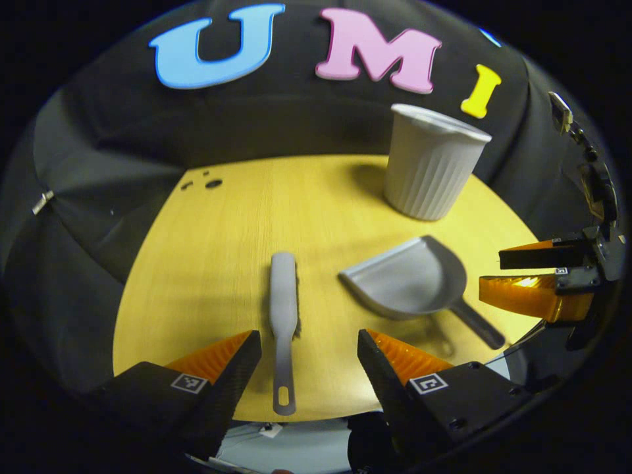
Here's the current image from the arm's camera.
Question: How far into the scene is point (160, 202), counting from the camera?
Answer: Approximately 462 mm

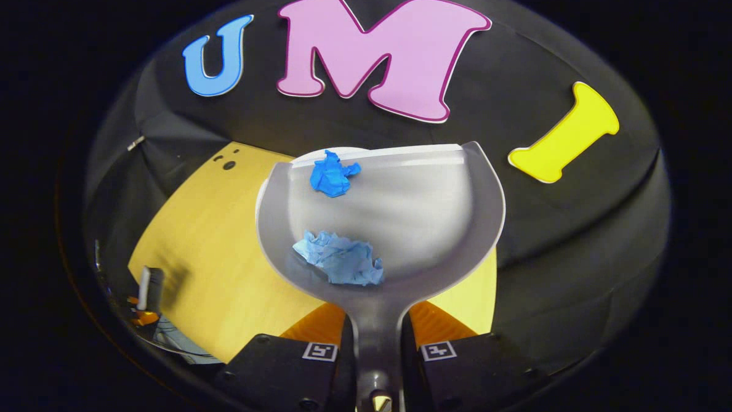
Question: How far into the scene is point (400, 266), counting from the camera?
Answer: Approximately 172 mm

